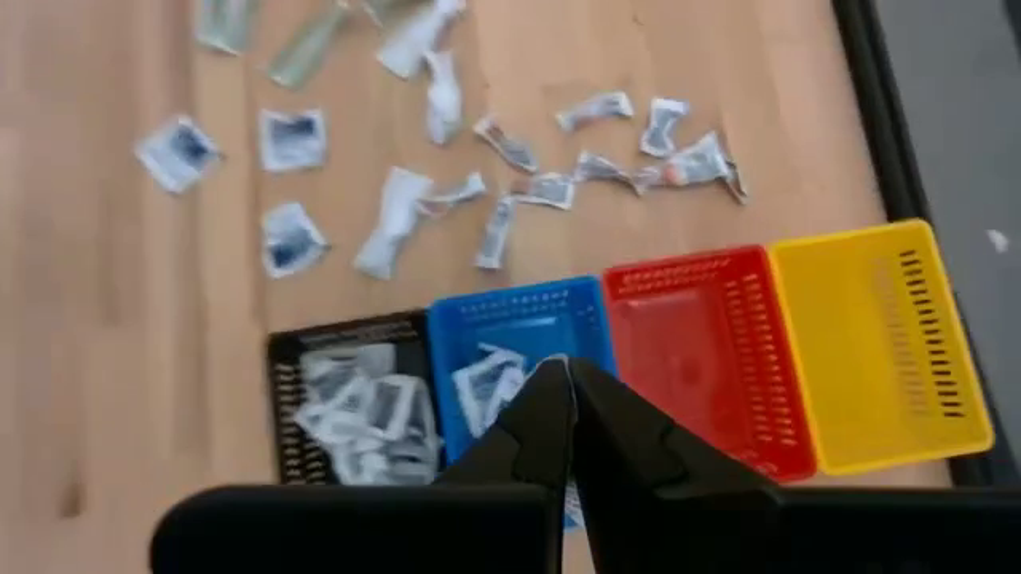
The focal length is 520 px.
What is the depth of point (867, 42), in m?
0.41
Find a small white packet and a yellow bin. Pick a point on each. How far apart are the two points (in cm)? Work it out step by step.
Small white packet: at (179, 153), depth ≈ 40.8 cm
Yellow bin: at (895, 407), depth ≈ 37.2 cm
Offset across the image ≈ 57.8 cm
Depth offset = 40.8 - 37.2 = 3.6 cm
Total distance = √(offset across the image² + depth offset²) = √(57.8² + 3.6²) = 57.9 cm
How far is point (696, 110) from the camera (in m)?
0.42
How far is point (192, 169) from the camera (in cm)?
40.6
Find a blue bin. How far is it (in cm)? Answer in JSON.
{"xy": [540, 319], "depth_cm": 38.6}
